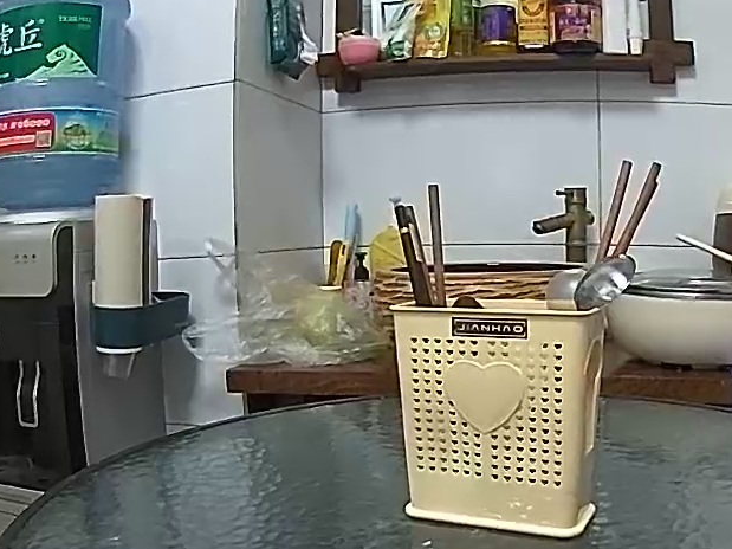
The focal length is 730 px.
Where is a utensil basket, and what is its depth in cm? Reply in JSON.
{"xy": [501, 383], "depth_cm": 48.3}
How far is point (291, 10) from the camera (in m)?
1.204
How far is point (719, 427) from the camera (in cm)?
76.1
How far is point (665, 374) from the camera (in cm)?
104.4
